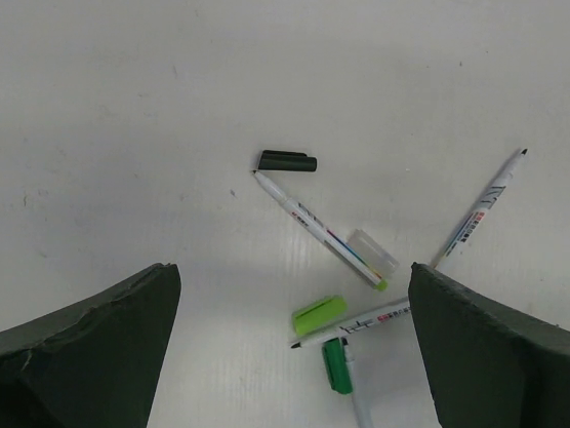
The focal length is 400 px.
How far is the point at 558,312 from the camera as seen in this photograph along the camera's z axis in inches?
13.37

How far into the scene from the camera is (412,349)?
1.025ft

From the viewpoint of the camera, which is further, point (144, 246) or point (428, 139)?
point (428, 139)

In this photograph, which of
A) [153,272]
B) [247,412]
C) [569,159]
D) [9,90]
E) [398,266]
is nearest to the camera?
[153,272]

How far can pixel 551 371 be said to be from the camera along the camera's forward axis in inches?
2.54

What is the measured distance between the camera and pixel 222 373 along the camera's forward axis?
283mm

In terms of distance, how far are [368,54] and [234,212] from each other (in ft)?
0.512

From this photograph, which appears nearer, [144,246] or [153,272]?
[153,272]

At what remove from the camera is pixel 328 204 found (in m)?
0.298

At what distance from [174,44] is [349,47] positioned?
0.126m

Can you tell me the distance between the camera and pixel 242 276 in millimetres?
286

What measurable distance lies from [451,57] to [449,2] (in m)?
0.044

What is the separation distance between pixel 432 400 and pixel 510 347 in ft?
0.917

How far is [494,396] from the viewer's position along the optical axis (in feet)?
0.271

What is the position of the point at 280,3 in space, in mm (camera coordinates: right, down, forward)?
(-3, -151, 291)

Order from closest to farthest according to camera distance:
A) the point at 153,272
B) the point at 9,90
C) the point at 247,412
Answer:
the point at 153,272 < the point at 9,90 < the point at 247,412

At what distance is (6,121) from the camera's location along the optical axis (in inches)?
10.11

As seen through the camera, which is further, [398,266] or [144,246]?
[398,266]

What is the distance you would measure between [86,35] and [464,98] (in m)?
0.281

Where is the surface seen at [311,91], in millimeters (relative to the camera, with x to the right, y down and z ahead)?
(19, -89, 295)

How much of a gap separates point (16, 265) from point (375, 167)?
0.837 ft

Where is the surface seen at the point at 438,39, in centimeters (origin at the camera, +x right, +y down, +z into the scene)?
(12.1, -13.7, 31.6)

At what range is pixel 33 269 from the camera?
25.9 centimetres
